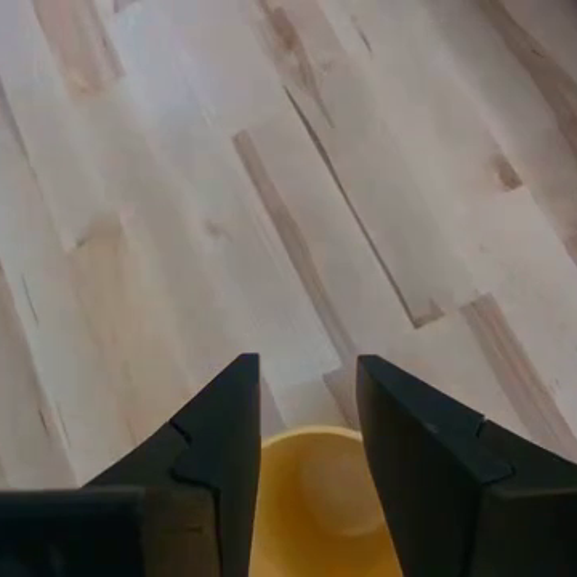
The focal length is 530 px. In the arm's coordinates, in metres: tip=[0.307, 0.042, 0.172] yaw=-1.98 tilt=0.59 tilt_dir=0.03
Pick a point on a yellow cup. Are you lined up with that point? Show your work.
Yellow cup: at (322, 537)
Going straight down, the gripper lands at: (385, 378)
Offset right in the image ≈ -0.035 m
Offset up in the image ≈ -0.084 m
Image right, in the arm's axes = (cos(yaw), sin(yaw)) = (cos(-1.98), sin(-1.98)) = (-0.398, -0.917)
Image up, in the arm's axes = (-sin(yaw), cos(yaw)) = (0.917, -0.398)
Move = offset right × image right + offset up × image up = -0.035 × (-0.398, -0.917) + (-0.084) × (0.917, -0.398) = (-0.063, 0.066) m
New position = tip + move = (0.307, 0.042) + (-0.063, 0.066) = (0.244, 0.108) m
Length of the move = √((-0.063)² + 0.066²) = 0.091 m
Lined up (within 0.02 m)? 0.091 ≥ 0.02, so no
